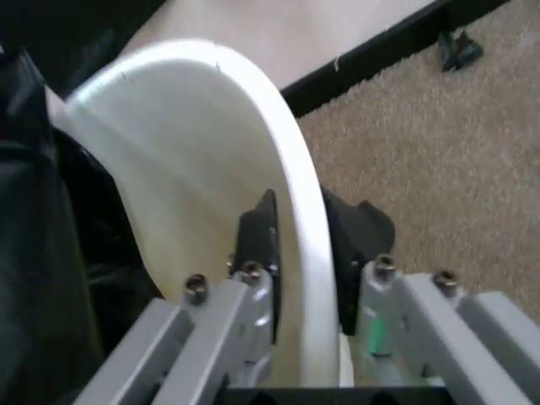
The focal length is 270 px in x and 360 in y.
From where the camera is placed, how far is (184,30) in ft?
1.146

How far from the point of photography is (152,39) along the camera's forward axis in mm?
348

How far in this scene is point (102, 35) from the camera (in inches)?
11.80

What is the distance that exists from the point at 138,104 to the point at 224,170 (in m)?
0.059

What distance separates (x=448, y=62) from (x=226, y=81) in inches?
15.48

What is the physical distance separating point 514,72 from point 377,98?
16.7 centimetres

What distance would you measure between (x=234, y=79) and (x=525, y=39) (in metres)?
0.451

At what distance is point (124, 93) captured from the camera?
0.529 ft

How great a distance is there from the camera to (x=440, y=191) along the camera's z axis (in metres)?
0.339

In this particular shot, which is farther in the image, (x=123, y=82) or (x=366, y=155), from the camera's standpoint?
(x=366, y=155)

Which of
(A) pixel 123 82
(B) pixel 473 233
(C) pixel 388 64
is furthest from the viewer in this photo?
(C) pixel 388 64

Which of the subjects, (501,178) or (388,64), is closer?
(501,178)

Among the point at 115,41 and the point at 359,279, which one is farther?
the point at 115,41

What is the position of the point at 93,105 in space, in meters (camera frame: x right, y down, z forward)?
(-0.107, -0.045, 0.168)

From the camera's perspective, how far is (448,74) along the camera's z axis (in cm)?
38.8

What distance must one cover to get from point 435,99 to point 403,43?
8.1cm

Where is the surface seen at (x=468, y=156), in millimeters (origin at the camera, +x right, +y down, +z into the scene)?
(253, -44, 340)

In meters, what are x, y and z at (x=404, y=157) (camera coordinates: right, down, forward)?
(0.187, -0.047, 0.371)

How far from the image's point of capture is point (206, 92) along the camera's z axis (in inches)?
5.61

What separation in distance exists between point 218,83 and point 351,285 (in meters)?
0.094

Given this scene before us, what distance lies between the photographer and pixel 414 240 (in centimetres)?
33.0

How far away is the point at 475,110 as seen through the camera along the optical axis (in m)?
0.357

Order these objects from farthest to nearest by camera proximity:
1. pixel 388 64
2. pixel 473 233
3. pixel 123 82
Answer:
pixel 388 64, pixel 473 233, pixel 123 82
